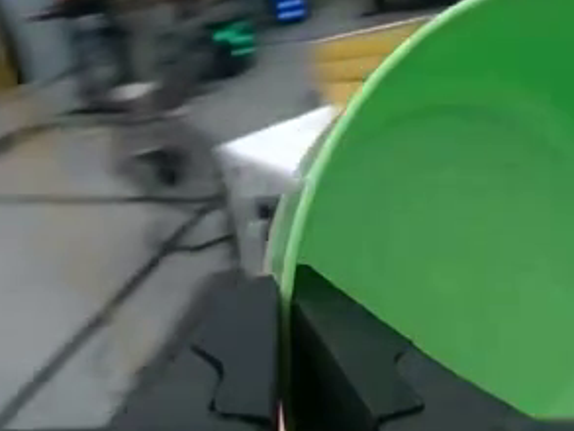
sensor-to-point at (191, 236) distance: 8.6 feet
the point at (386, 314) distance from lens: 0.5 feet
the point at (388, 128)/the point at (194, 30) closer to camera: the point at (388, 128)
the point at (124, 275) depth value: 7.9 feet
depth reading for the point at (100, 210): 10.0 feet
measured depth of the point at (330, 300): 0.3 feet
